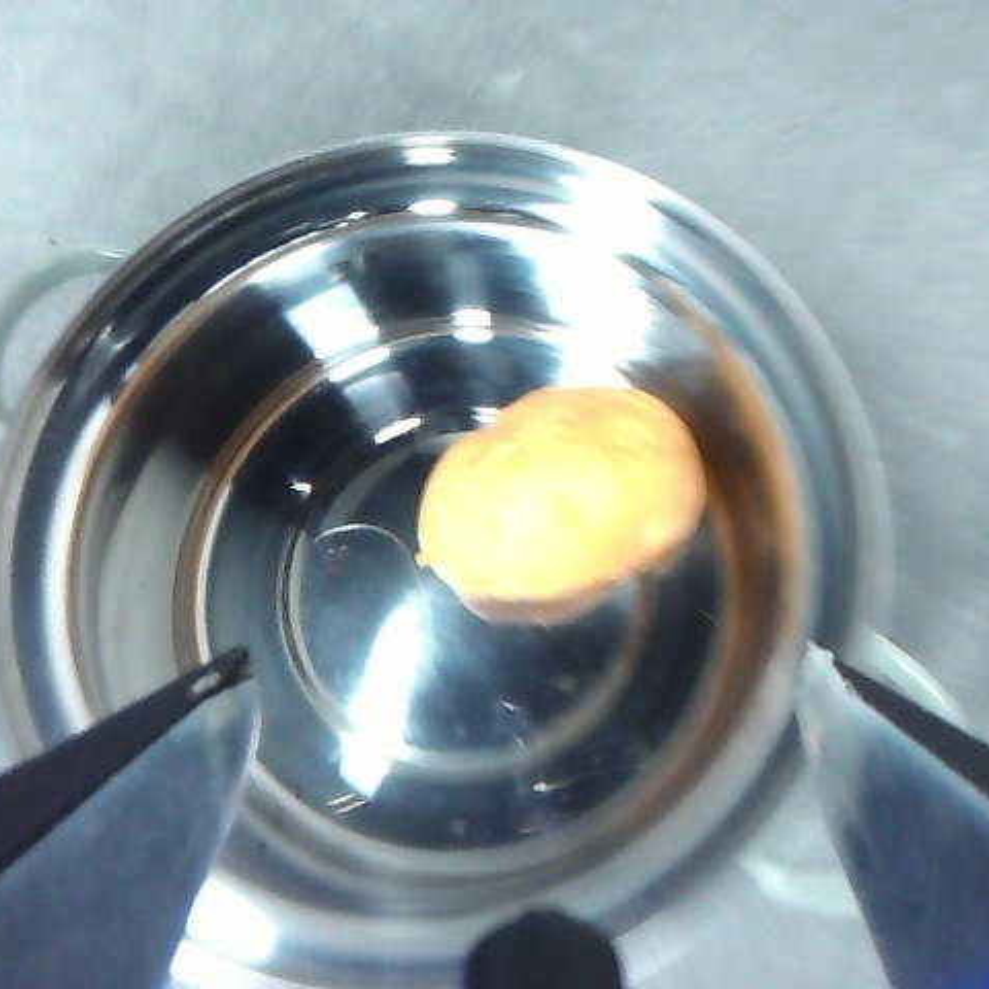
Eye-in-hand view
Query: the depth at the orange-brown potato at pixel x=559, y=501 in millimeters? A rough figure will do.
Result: 268
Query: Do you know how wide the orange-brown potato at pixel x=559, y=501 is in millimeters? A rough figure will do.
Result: 89
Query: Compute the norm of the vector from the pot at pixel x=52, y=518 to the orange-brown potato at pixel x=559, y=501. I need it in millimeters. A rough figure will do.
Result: 140
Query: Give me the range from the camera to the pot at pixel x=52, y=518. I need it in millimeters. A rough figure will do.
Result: 256
